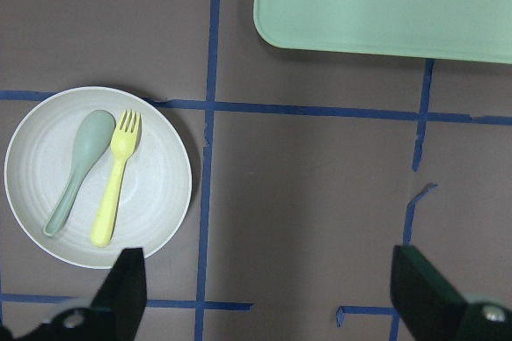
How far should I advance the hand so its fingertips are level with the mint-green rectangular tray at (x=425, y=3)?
about 12.5 in
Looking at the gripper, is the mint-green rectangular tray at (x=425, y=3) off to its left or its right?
right
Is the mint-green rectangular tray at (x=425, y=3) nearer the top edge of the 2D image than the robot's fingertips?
yes
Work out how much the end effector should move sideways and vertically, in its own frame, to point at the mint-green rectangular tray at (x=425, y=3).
right 7.1 in, then up 5.6 in
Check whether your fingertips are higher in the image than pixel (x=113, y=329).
yes
